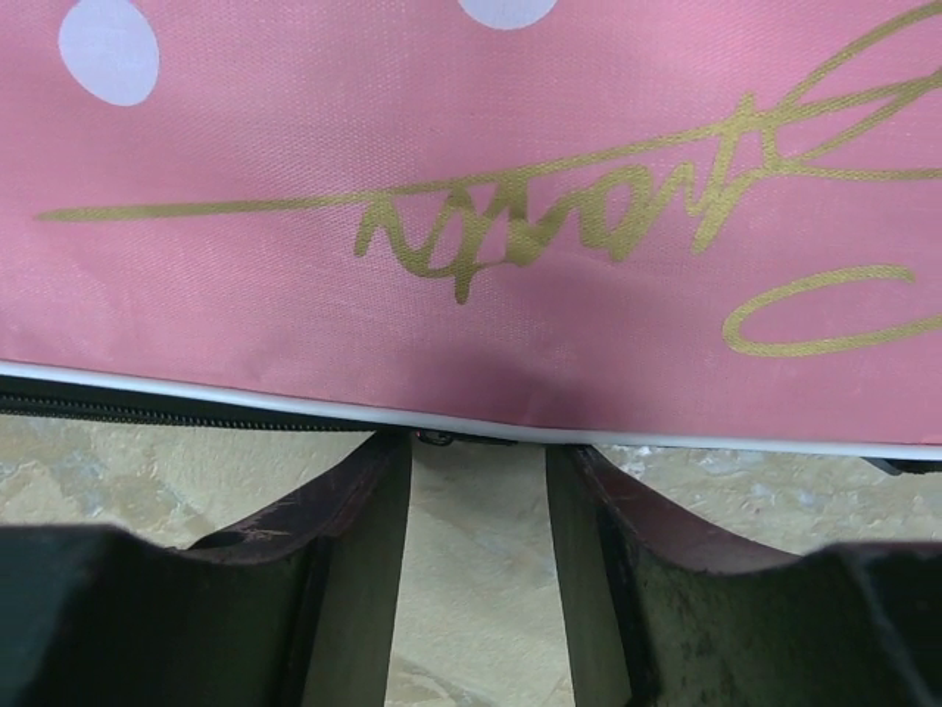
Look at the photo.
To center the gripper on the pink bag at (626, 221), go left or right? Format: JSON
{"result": "right"}
